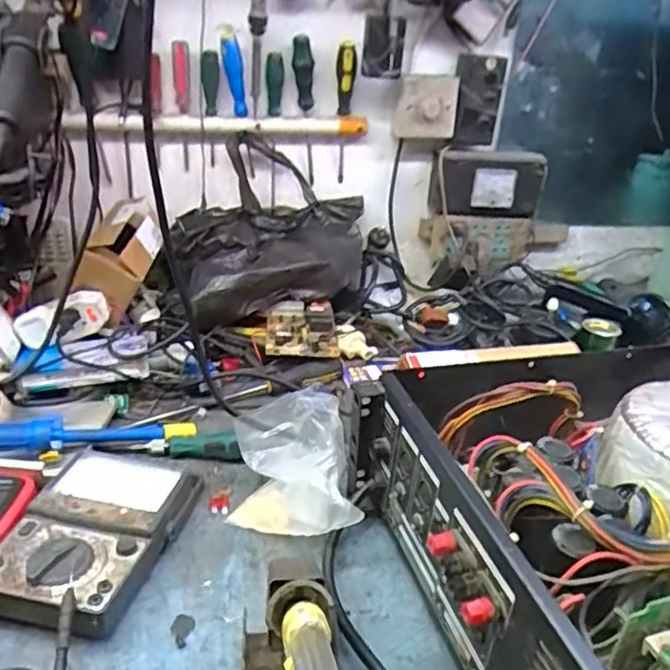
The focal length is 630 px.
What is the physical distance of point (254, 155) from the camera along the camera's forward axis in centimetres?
92.0

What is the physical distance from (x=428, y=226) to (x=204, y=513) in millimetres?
625

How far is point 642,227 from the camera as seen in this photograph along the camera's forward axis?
1.144 m

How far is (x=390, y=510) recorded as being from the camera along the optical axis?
586mm

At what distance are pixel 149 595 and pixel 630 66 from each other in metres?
1.023

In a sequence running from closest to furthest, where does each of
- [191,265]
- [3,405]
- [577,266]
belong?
[3,405] → [191,265] → [577,266]

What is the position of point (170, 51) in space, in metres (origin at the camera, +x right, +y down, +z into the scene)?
(-0.195, -0.337, 0.750)

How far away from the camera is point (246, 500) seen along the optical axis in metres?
0.621

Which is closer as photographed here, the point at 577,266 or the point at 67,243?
the point at 67,243

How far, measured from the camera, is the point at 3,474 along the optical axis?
578 millimetres

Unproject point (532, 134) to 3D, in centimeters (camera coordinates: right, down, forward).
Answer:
(32.2, -32.7, 102.8)

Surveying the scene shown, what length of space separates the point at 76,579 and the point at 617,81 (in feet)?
3.390

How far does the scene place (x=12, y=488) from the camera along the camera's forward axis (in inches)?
22.08

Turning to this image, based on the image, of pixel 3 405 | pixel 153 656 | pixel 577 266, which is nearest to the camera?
pixel 153 656

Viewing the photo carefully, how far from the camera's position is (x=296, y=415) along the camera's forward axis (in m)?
0.608

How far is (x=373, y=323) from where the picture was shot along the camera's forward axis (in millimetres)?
928

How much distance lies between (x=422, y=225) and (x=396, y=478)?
1.933 feet

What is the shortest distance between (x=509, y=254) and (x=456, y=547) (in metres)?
0.713

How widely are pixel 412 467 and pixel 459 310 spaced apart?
0.459m

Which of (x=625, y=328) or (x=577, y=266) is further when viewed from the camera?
(x=577, y=266)

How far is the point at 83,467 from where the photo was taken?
1.955 feet

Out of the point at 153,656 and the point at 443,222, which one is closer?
the point at 153,656

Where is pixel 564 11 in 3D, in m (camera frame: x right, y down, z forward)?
(0.329, -0.463, 0.904)
